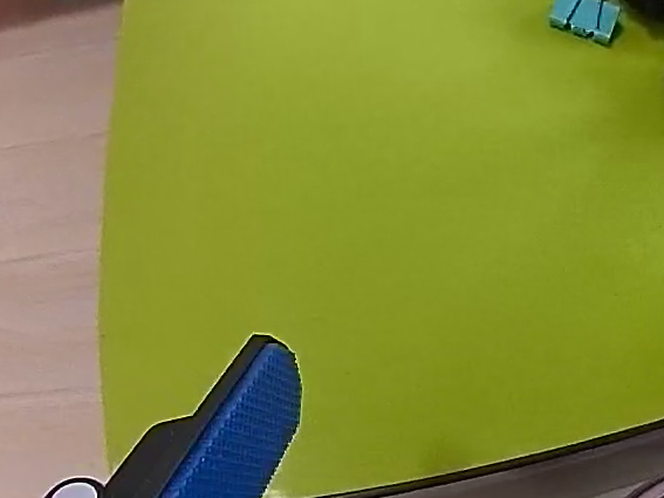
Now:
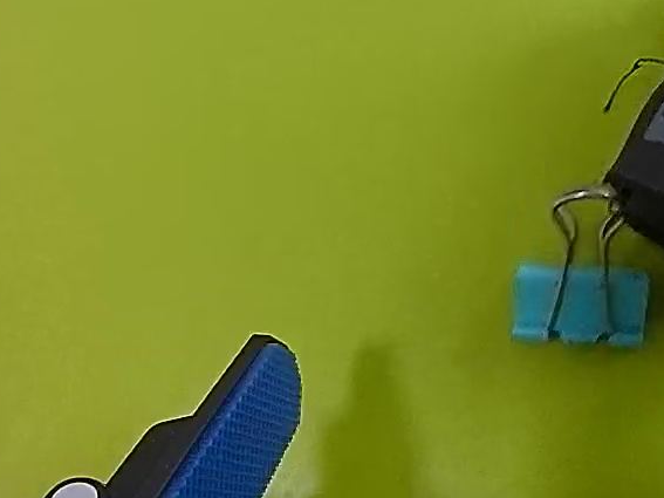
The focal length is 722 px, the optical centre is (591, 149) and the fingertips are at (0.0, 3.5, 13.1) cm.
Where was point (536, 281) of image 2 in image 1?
out of view
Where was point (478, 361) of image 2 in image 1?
[526, 27]
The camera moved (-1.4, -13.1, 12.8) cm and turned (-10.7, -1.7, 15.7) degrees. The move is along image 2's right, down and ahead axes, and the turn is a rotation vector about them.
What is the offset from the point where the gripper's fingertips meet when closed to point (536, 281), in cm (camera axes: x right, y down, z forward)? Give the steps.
Match in image 1: out of view, so can't triangulate
Depth ≈ 13.4 cm
Right of the camera = (x - centre x) * depth / focal length = (536 - 591) * 13.4 / 722 = -1.0 cm
Down from the camera = (y - centre y) * depth / focal length = (281 - 149) * 13.4 / 722 = 2.4 cm
From the fingertips = (right, down, depth) - fingertips = (-1.0, 2.4, 13.4) - (0.0, 3.5, 13.1) = (-1.0, -1.1, 0.3) cm
Between the fingers? maybe
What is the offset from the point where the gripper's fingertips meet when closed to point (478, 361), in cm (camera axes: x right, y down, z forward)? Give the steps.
Match in image 1: (526, 27)
Lens distortion: small
Without the rotation = (526, 27) rotated by (10.7, 1.7, -15.7) degrees = (494, -95)
Shift in y = -95 - 361 = -456 px
Pixels from centre = -95 - 149 = -244 px
Depth = (focal length * move down - pixels from centre * move ahead) / shift = (722 * (-13.1) - (-244) * 12.8) / (-456) = (-9458.2 - (-3123.2)) / (-456) = -6335 / (-456) = 13.9 cm
Right of the camera ≈ -2.3 cm
Down from the camera ≈ 4.2 cm
From the fingertips = (right, down, depth) - fingertips = (-2.3, 4.2, 13.9) - (0.0, 3.5, 13.1) = (-2.3, 0.7, 0.8) cm
Between the fingers? maybe
